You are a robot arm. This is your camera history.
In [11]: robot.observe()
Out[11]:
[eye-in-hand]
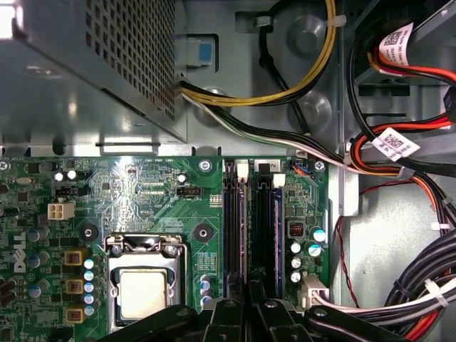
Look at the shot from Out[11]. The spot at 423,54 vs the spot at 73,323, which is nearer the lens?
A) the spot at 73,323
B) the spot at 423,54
B
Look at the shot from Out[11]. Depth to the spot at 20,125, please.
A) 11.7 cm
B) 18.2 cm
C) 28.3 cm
A
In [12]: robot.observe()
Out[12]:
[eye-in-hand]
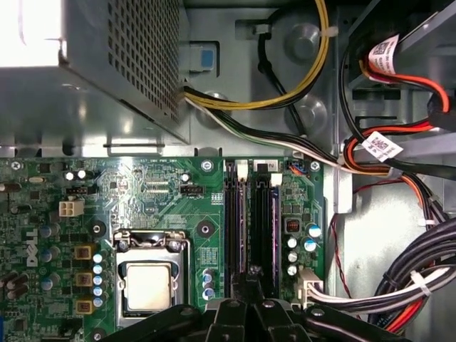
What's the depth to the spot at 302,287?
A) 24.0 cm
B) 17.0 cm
B
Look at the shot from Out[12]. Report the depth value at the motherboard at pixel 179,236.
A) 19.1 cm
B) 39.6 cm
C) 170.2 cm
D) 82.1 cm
A
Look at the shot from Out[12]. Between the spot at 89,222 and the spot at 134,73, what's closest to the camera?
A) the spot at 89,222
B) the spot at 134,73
B
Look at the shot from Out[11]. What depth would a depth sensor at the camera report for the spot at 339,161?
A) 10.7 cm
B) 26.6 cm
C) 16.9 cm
C
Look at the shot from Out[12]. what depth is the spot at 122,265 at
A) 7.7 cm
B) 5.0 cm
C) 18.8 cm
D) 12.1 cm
C
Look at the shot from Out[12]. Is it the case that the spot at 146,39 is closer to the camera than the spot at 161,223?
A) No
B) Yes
B
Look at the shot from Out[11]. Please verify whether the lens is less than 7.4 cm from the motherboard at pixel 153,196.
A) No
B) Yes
A
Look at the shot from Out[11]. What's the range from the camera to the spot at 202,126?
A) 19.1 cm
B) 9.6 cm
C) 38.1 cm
A
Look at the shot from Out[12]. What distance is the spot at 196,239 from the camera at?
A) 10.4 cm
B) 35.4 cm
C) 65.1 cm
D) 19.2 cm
D
